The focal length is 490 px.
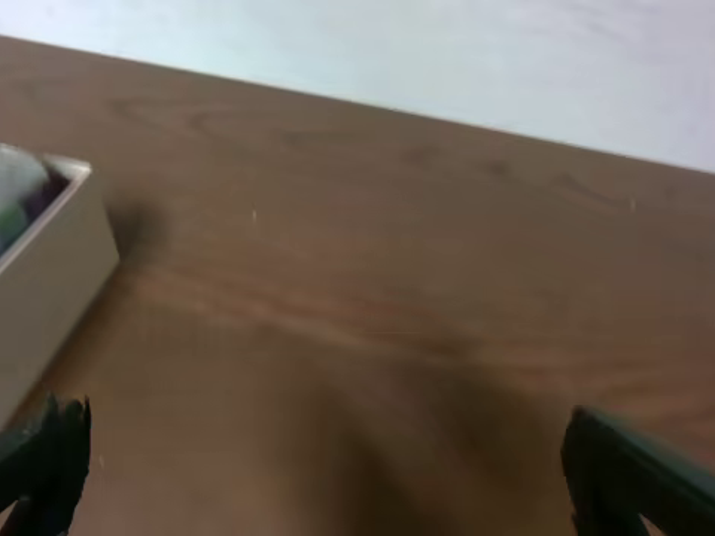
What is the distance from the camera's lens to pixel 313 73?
56.8 cm

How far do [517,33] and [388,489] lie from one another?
0.455m

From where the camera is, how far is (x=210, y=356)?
324mm

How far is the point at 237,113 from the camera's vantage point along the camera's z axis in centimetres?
53.2

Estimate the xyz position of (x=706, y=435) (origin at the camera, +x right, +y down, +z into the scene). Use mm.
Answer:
(234, 113, 340)

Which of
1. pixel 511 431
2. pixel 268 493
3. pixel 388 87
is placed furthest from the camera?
pixel 388 87

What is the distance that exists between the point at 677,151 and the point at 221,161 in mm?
504

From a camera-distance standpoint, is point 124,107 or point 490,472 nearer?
point 490,472

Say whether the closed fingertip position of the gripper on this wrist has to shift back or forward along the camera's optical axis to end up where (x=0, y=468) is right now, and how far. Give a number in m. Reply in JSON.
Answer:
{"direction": "back", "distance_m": 0.027}

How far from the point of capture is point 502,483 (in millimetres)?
297

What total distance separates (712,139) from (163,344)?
0.600 meters

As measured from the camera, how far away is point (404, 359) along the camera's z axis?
1.135 feet

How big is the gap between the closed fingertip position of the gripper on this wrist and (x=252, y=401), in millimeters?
227

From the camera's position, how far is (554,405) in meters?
0.339

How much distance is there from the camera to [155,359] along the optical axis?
1.038 ft

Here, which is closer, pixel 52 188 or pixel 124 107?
pixel 52 188

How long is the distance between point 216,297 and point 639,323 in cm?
33.6

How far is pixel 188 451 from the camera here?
280mm

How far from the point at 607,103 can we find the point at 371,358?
1.338ft

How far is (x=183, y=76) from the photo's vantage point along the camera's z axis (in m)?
0.570

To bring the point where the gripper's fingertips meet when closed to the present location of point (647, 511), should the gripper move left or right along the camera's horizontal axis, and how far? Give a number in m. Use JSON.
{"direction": "right", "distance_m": 0.050}

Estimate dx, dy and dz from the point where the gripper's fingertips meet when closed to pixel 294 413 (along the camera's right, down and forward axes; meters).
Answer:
(-0.034, 0.058, 0.212)

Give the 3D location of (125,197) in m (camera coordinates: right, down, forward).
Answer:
(-0.207, -0.063, 0.417)

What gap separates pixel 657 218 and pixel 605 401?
0.246 meters

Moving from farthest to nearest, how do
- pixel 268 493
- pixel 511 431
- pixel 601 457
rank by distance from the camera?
pixel 511 431, pixel 268 493, pixel 601 457

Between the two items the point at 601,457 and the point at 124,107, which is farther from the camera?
the point at 124,107

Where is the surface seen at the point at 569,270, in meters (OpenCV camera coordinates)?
(0.184, 0.002, 0.433)
